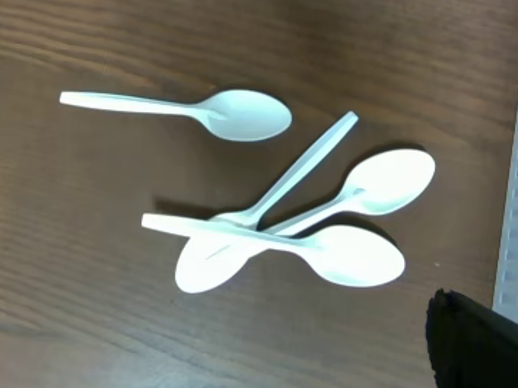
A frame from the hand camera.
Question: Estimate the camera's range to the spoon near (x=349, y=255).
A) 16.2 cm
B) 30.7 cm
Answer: B) 30.7 cm

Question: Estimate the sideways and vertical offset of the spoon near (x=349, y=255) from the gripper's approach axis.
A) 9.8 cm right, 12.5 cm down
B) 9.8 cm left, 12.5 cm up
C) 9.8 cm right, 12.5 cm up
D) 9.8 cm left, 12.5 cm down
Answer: A) 9.8 cm right, 12.5 cm down

